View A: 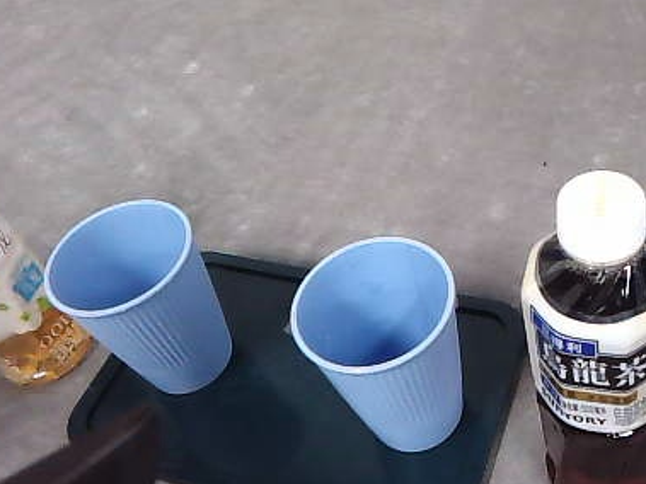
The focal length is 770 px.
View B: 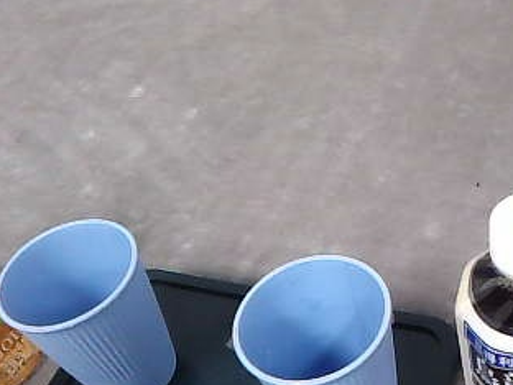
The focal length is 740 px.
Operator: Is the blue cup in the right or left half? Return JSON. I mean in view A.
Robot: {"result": "left"}
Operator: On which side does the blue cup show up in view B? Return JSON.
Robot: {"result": "left"}
